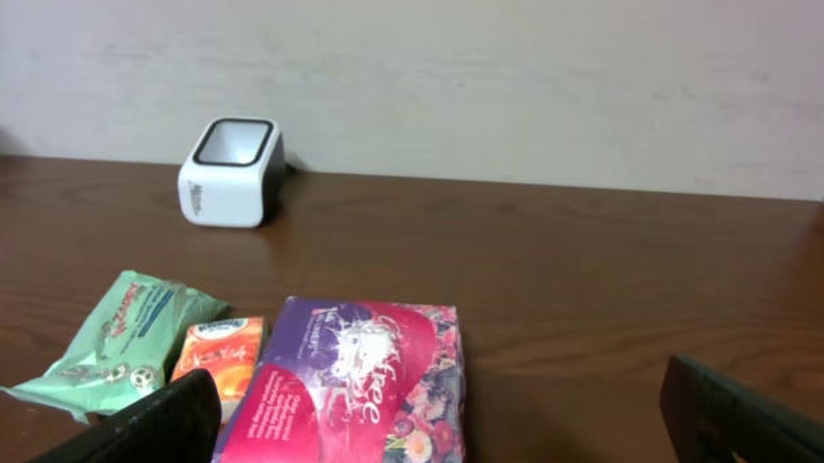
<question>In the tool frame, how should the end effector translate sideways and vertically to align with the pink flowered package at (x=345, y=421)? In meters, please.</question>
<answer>left by 0.042 m, then down by 0.096 m</answer>
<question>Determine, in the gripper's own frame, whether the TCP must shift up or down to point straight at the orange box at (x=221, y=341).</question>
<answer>down</answer>
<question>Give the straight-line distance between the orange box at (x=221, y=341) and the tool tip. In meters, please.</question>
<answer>roughly 0.240 m</answer>
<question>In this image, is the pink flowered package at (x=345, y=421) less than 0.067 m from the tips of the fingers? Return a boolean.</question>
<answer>false</answer>
